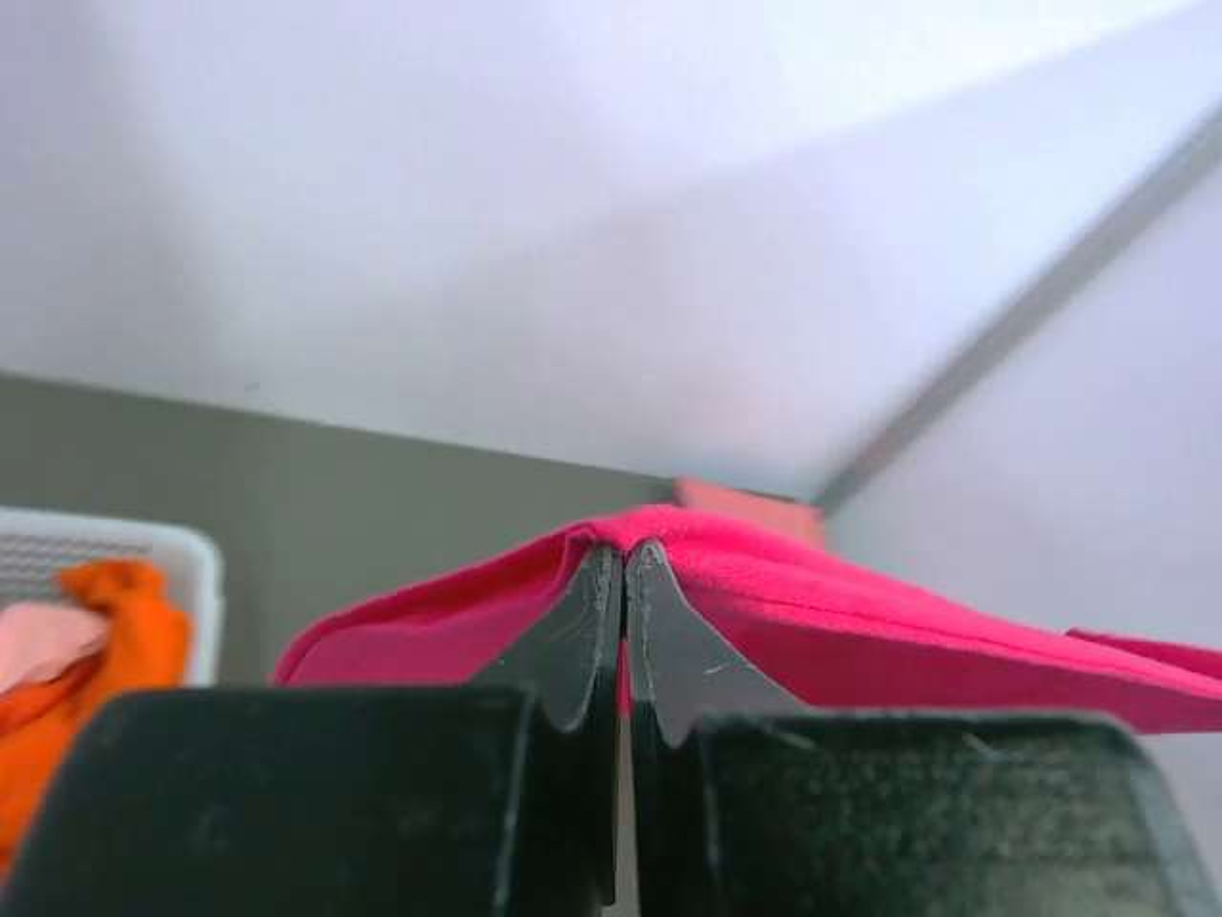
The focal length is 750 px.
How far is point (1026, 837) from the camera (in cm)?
3.0
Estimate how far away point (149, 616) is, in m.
0.508
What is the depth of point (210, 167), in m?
0.613
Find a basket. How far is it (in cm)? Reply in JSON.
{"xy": [41, 543], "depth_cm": 55.0}
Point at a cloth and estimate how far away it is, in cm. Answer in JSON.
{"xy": [44, 639], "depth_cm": 50.6}
